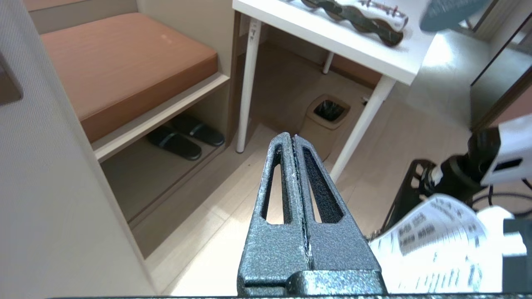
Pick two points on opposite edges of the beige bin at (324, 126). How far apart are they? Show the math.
Real size ≈ 16.2 cm
Endpoints: (304, 118), (337, 132)
Size in pixels = sqrt((337 - 304)^2 + (132 - 118)^2) = 36 px
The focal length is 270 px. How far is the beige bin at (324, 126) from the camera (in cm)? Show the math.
Depth = focal length * real size / size in pixels = 270 * 16.2 / 36 = 121.5 cm
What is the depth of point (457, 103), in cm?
205.2
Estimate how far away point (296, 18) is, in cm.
78.4
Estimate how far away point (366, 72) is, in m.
1.915
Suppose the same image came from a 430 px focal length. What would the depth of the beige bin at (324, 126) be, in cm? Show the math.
Depth = focal length * real size / size in pixels = 430 * 16.2 / 36 = 193.5 cm
